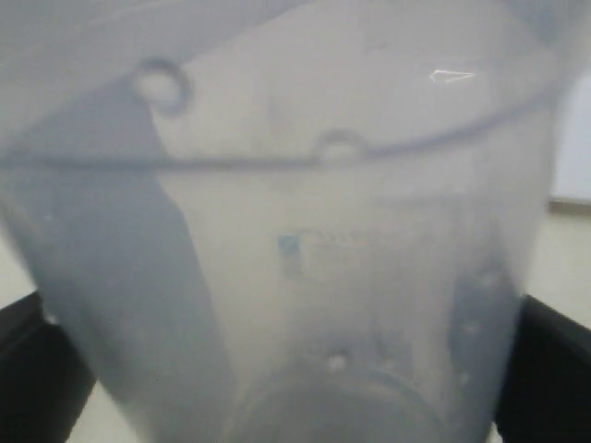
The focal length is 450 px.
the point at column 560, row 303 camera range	6.7 inches
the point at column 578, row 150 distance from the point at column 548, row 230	3.1 inches
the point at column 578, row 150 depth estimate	10.0 inches
